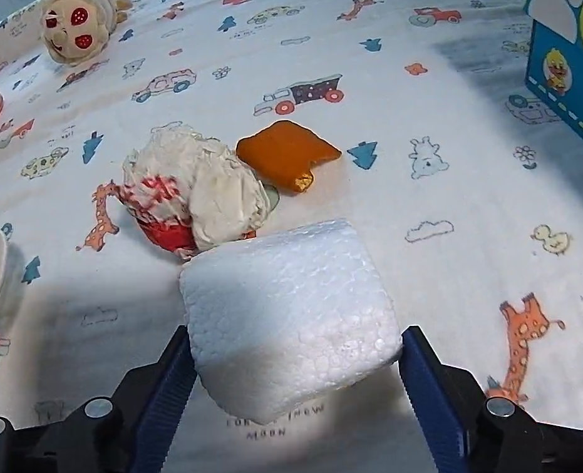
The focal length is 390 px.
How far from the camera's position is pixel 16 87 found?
14.48 inches

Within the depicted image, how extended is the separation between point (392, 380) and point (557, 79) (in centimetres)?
18.3

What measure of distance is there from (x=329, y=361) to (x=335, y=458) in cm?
4.4

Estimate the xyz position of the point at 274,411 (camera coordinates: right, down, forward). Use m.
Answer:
(-0.005, 0.050, 0.102)

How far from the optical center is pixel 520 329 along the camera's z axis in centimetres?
12.3

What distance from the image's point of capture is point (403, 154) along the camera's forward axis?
0.600 feet

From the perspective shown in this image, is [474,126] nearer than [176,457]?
No

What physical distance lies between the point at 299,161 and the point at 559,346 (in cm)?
13.6

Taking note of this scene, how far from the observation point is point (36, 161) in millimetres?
254

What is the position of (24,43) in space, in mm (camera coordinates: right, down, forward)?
(-416, -300, 437)

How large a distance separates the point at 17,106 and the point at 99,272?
305 mm

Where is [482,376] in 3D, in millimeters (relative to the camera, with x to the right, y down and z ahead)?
(68, 50, 119)

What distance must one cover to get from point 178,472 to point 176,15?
404mm

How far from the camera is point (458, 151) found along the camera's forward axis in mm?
178

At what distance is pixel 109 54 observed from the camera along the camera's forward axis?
1.091 ft

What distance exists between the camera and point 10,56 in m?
0.44

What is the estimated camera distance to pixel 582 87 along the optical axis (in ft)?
0.48

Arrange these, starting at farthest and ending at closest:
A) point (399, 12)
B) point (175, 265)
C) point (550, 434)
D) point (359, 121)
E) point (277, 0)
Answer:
point (277, 0) > point (399, 12) > point (359, 121) > point (175, 265) > point (550, 434)

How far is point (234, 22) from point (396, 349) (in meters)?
0.31

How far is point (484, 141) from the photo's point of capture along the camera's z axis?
0.584 feet

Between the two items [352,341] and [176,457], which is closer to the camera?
[352,341]

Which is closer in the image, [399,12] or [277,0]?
[399,12]

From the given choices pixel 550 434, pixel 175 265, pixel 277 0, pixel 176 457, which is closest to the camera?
pixel 550 434
